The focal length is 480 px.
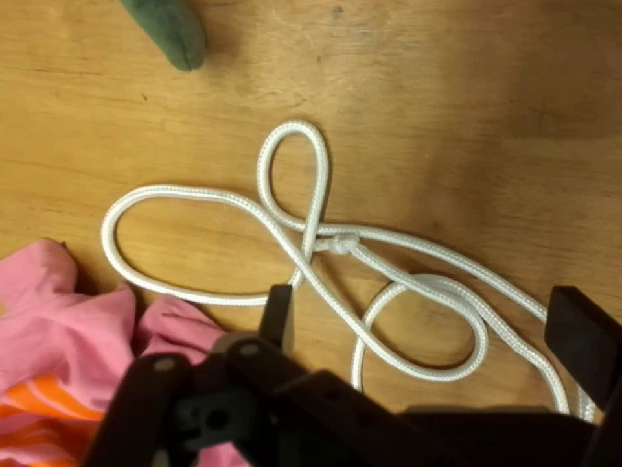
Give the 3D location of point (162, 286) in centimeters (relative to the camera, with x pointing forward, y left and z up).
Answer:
(25.9, 8.0, -2.8)

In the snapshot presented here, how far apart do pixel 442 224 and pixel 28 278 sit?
0.731 feet

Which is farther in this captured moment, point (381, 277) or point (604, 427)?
point (381, 277)

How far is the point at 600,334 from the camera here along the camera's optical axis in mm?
125

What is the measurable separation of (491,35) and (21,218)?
258 mm

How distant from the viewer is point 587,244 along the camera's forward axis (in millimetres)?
213

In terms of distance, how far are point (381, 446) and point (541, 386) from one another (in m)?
0.195

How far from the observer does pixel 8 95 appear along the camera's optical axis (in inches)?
9.98

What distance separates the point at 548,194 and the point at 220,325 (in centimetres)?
17.8

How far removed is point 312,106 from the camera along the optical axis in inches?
8.74

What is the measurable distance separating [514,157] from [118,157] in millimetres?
194

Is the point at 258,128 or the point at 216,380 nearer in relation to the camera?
the point at 216,380

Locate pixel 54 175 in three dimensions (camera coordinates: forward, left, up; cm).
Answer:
(26.0, 13.6, 3.1)

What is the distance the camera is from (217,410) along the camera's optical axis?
0.113m

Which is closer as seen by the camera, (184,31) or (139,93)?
(184,31)

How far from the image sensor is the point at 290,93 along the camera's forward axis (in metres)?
0.223

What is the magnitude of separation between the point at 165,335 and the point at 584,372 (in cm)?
19.7

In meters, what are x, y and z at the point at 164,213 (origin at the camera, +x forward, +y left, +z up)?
(0.252, 0.076, 0.011)

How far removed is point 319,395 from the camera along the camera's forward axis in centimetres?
9.0

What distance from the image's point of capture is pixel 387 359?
241mm

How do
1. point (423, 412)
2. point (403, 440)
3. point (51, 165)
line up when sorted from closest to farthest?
point (403, 440), point (423, 412), point (51, 165)

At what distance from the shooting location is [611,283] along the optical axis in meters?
0.215

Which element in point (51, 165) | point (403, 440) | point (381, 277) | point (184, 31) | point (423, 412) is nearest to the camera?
point (403, 440)
